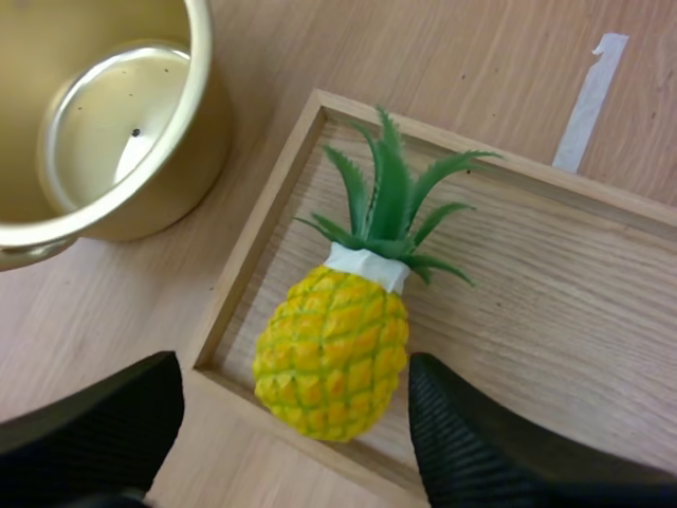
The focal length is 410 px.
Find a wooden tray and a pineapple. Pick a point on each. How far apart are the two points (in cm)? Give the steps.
Wooden tray: pixel (565, 330), depth ≈ 18.3 cm
Pineapple: pixel (330, 360), depth ≈ 14.1 cm
Offset in the image plane ≈ 10.4 cm
Depth offset = 18.3 - 14.1 = 4.2 cm
Straight-line distance = √(offset in the image plane² + depth offset²) = √(10.4² + 4.2²) = 11.2 cm
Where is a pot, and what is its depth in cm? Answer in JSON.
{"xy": [116, 108], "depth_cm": 25.2}
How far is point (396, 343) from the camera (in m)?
0.153
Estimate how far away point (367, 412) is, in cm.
14.9
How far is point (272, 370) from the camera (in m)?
0.149
